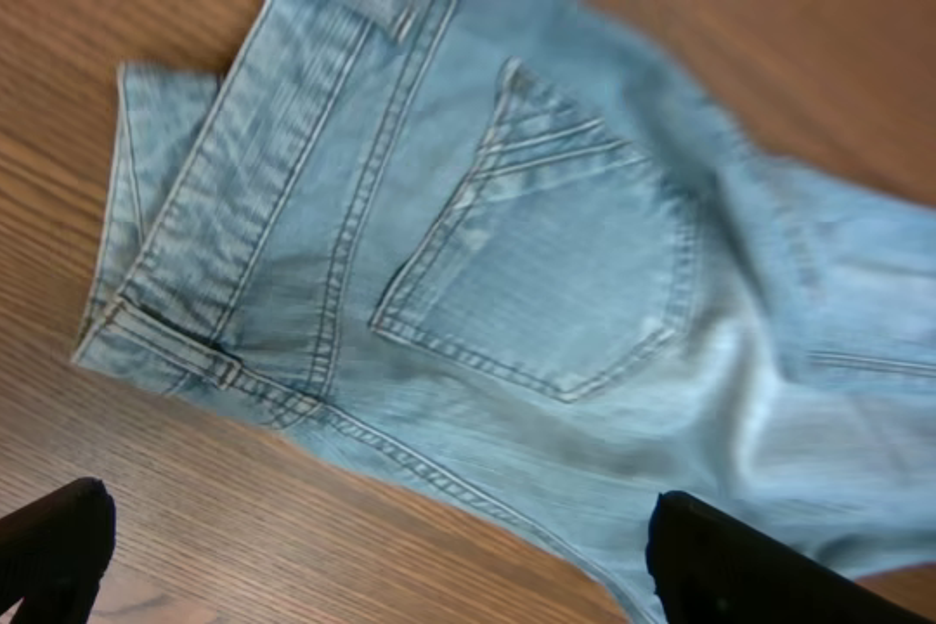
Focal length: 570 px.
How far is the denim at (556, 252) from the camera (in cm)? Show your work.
Real size ≈ 24.3 cm
Edge pixels: (443, 500), (652, 46)
Size in pixels = √((652 - 443)² + (500 - 46)²) = 500 px
Depth = focal length × real size / size in pixels = 570 × 24.3 / 500 = 27.7 cm
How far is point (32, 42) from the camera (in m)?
0.227
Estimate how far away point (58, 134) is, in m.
0.234
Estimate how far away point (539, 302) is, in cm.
27.7
